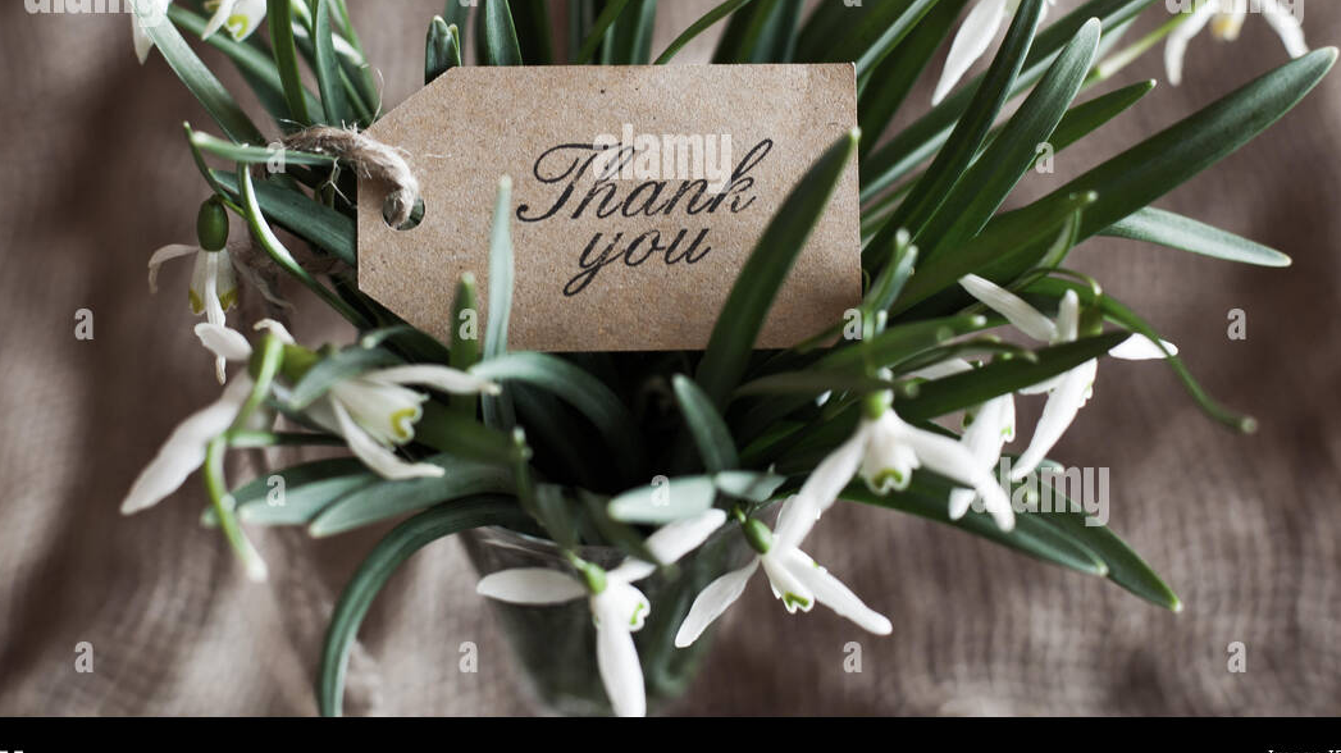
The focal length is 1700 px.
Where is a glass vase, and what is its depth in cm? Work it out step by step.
Pixel: (571, 621)
Edges: (501, 621), (711, 631)
Span in the image = √((711 − 501)² + (631 − 621)²) = 210 px
True span ≈ 3.7 cm
Depth = focal length × true span ÷ span in the image = 1700 × 3.7 ÷ 210 = 30.0 cm
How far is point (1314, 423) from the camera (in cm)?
38.9
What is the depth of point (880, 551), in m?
0.38
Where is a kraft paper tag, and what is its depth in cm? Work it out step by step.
Pixel: (616, 197)
Edges: (361, 211), (856, 187)
Span in the image = √((856 − 361)² + (211 − 187)²) = 496 px
True span ≈ 7.2 cm
Depth = focal length × true span ÷ span in the image = 1700 × 7.2 ÷ 496 = 24.7 cm
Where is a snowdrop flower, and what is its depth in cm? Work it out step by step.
Pixel: (607, 602)
Edges: (486, 597), (724, 520)
Span in the image = √((724 − 486)² + (597 − 520)²) = 250 px
True span ≈ 3.6 cm
Depth = focal length × true span ÷ span in the image = 1700 × 3.6 ÷ 250 = 24.5 cm
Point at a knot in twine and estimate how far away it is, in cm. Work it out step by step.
Pixel: (364, 164)
Edges: (305, 127), (418, 199)
Span in the image = √((418 − 305)² + (199 − 127)²) = 134 px
True span ≈ 1.9 cm
Depth = focal length × true span ÷ span in the image = 1700 × 1.9 ÷ 134 = 24.1 cm
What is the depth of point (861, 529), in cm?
38.6
